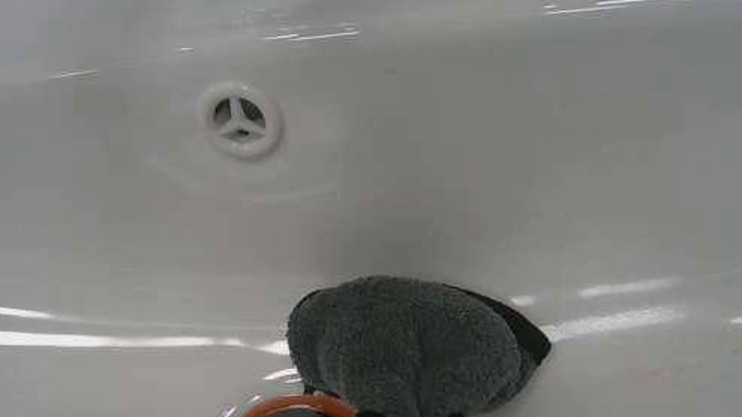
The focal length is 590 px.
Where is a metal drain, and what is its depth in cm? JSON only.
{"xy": [240, 117], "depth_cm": 20.3}
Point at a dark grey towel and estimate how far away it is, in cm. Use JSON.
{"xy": [417, 351], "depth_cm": 17.7}
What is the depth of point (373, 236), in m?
0.228
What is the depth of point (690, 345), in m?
0.213
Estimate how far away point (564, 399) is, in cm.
21.9
